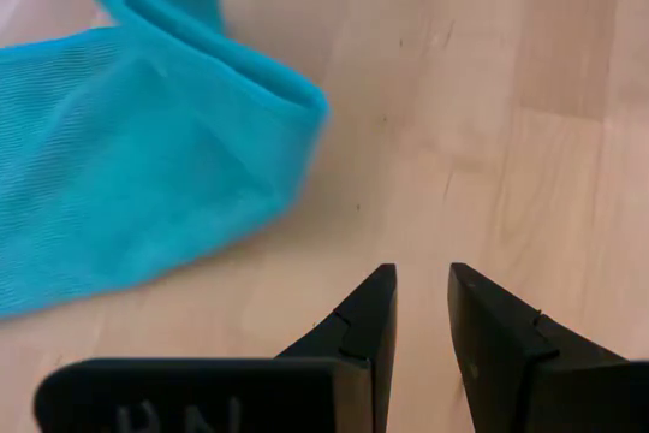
in-plane offset from the tool axis to the teal towel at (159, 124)	12.0 centimeters to the left and 3.5 centimeters up
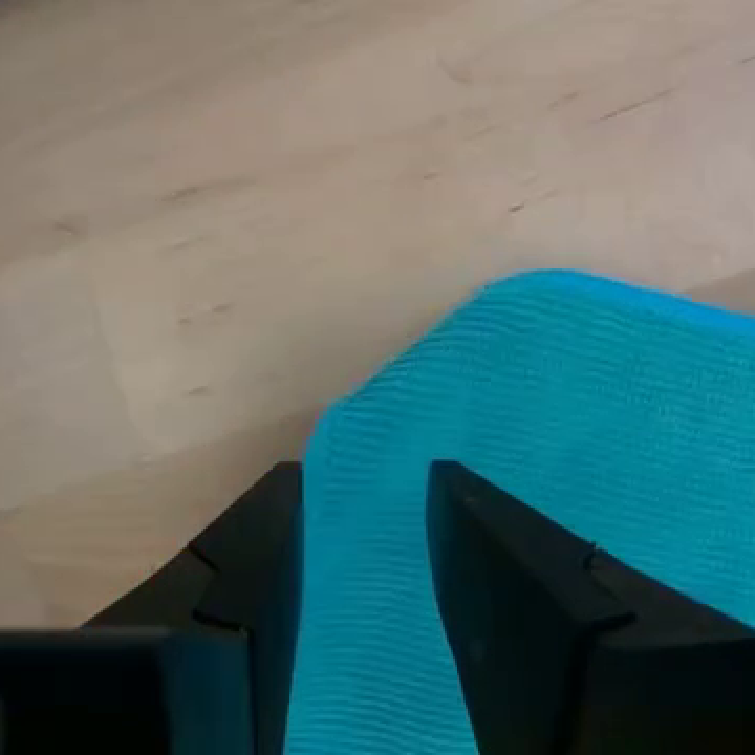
in-plane offset from the tool axis to the teal towel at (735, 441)	7.5 centimeters to the right and 0.0 centimeters up
